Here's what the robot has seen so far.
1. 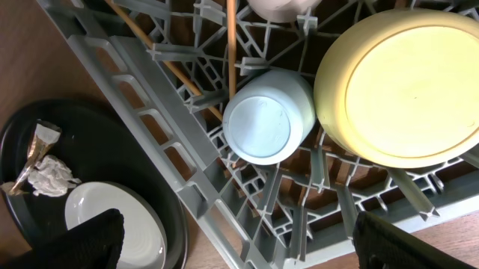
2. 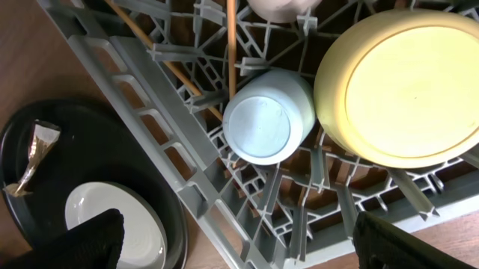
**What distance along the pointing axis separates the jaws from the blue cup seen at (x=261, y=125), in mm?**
About 86 mm

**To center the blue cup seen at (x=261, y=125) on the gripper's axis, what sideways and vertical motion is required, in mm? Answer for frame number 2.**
Right: 16 mm and up: 6 mm

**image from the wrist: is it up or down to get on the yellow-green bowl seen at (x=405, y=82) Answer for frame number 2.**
Up

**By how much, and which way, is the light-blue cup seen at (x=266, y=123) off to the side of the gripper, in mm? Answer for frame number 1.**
Right: 19 mm

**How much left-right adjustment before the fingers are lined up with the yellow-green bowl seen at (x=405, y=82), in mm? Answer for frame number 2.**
Right: 105 mm

